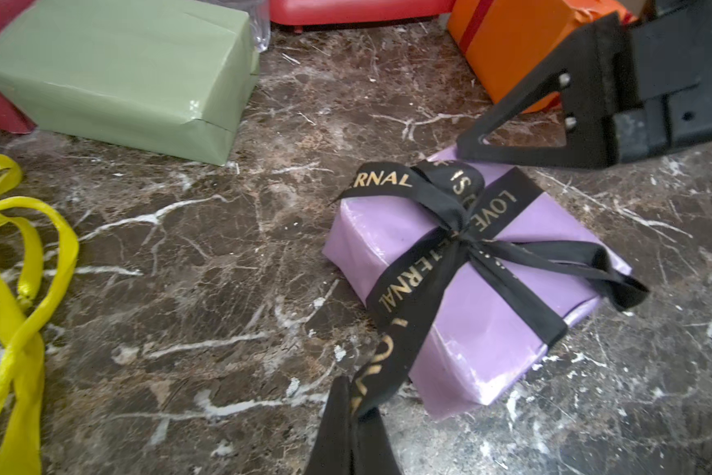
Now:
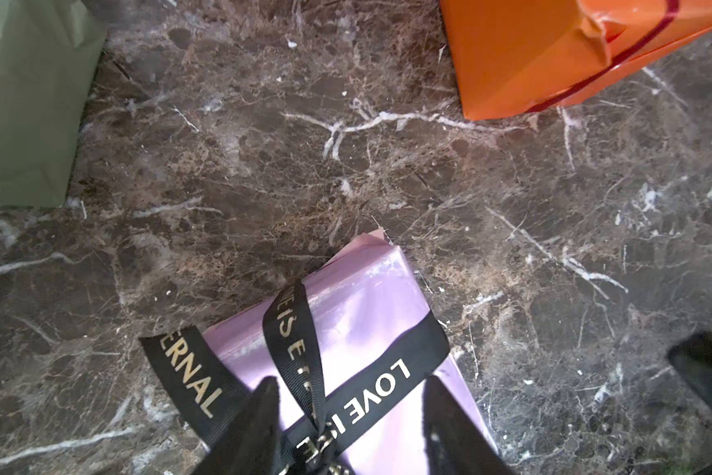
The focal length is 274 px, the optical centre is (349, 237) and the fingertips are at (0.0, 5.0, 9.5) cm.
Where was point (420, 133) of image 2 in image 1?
[470, 125]
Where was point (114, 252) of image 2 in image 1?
[256, 195]
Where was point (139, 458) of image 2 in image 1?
[269, 362]
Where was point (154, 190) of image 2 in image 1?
[285, 158]
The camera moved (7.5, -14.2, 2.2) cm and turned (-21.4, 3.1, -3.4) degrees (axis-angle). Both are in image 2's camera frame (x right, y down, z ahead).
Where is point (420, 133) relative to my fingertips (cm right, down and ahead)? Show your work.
Same point in image 1: (470, 125)
Lens distortion: small
Corrected for the turn = (470, 125) rotated by (21.4, -3.1, 3.4) degrees = (493, -8)
Parallax in y = -8 − 133 = -141 px
Pixels from centre = -8 − 237 = -245 px
Depth = (focal length × move down − pixels from centre × move ahead) ÷ parallax = (274 × (-14.2) − (-245) × 2.2) ÷ (-141) = (-3890.8 − (-539)) ÷ (-141) = -3351.8 ÷ (-141) = 23.8 cm
Right of the camera ≈ 6.2 cm
Down from the camera ≈ -8.5 cm
Offset = (right, down, depth) − fingertips = (6.2, -8.5, 23.8) − (0.0, 5.0, 9.5) = (6.2, -13.5, 14.3) cm
If I closed now, would that point be between the fingertips? no
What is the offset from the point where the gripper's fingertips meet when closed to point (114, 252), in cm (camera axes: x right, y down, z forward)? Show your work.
Same point in image 1: (256, 195)
Lens distortion: small
Corrected for the turn = (256, 195) rotated by (21.4, -3.1, 3.4) degrees = (230, 68)
Parallax in y = 68 − 252 = -184 px
Pixels from centre = 68 − 237 = -169 px
Depth = (focal length × move down − pixels from centre × move ahead) ÷ parallax = (274 × (-14.2) − (-169) × 2.2) ÷ (-184) = (-3890.8 − (-371.8)) ÷ (-184) = -3519 ÷ (-184) = 19.1 cm
Right of the camera = (x − centre x) × depth ÷ focal length = (114 − 349) × 19.1 ÷ 274 = -16.4 cm
Down from the camera = (y − centre y) × depth ÷ focal length = (252 − 237) × 19.1 ÷ 274 = 1.0 cm
Offset = (right, down, depth) − fingertips = (-16.4, 1.0, 19.1) − (0.0, 5.0, 9.5) = (-16.4, -4.0, 9.6) cm
If I closed now, would that point be between the fingertips? no
